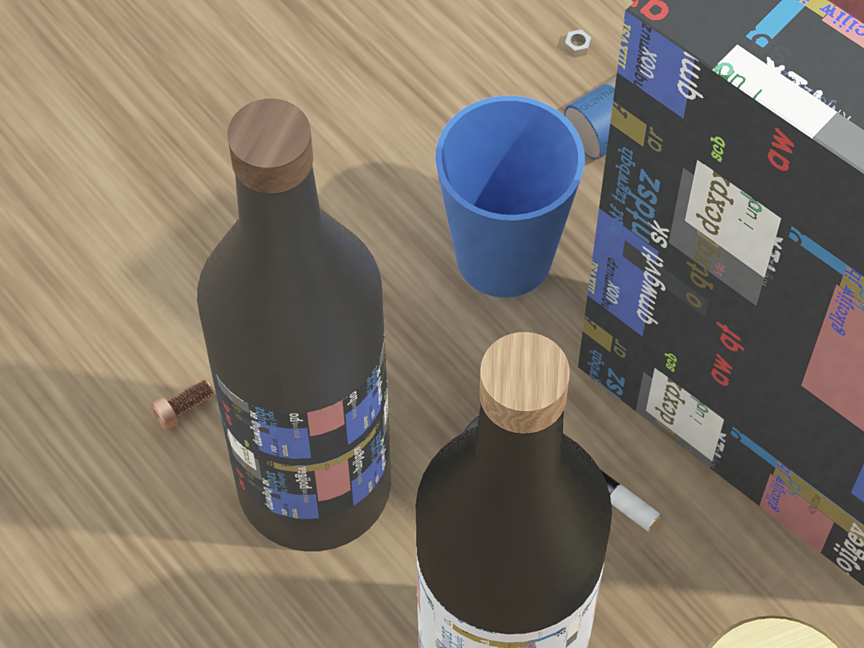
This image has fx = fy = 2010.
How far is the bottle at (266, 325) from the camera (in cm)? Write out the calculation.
True size ≈ 7.3 cm
Edge pixels: (202, 329), (383, 320)
Size in pixels = √((383 − 202)² + (329 − 320)²) = 181 px
Depth = focal length × true size ÷ size in pixels = 2010 × 7.3 ÷ 181 = 81.1 cm
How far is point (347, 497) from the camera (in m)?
0.924
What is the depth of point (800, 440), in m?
0.900
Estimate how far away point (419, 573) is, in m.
0.808
